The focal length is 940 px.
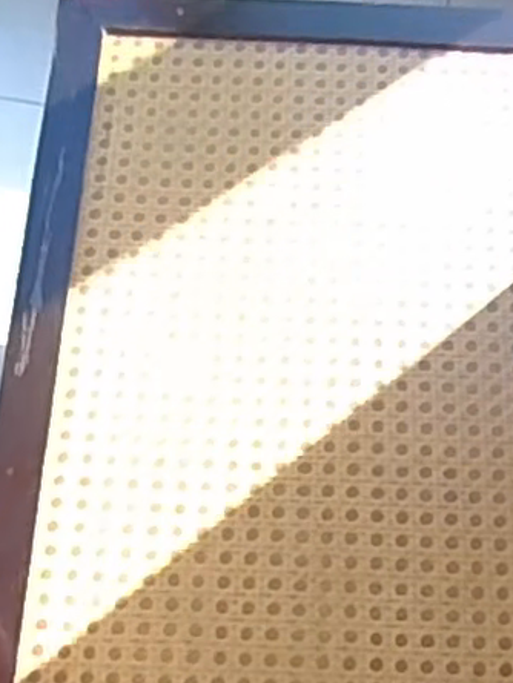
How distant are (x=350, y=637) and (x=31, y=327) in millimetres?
245

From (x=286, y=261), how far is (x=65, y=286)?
0.13m

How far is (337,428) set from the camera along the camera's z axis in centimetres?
50.9

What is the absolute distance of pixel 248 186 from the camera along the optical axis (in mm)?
580

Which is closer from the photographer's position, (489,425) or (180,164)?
(489,425)

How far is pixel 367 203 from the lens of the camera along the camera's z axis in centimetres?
57.0

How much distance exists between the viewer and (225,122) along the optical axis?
1.972ft

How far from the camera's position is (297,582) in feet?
1.55

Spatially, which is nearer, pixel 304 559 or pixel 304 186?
pixel 304 559

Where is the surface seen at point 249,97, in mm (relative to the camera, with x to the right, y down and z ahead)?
(-4, -150, 608)

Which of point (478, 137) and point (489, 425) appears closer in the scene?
point (489, 425)

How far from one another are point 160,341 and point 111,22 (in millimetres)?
220

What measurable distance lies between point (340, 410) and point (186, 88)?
234 mm

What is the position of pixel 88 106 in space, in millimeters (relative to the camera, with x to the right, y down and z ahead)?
(-103, -142, 603)

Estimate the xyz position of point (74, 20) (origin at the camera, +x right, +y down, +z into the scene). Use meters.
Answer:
(-0.113, -0.199, 0.623)

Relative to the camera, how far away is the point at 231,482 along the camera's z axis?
0.50 meters

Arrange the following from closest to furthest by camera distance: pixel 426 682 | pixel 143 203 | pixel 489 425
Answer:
pixel 426 682
pixel 489 425
pixel 143 203

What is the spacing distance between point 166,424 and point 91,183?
161 millimetres

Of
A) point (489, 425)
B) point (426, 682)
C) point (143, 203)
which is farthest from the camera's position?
point (143, 203)

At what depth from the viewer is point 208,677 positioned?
0.45m

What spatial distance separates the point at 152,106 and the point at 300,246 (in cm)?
13.4

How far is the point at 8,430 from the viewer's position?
511 millimetres

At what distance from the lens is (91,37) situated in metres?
0.62
